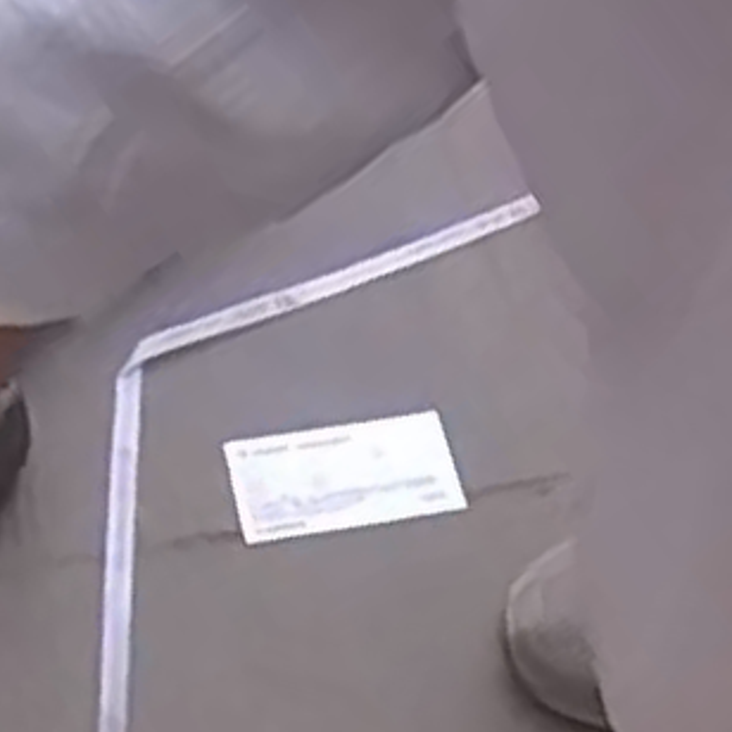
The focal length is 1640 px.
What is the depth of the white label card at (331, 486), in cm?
66.3
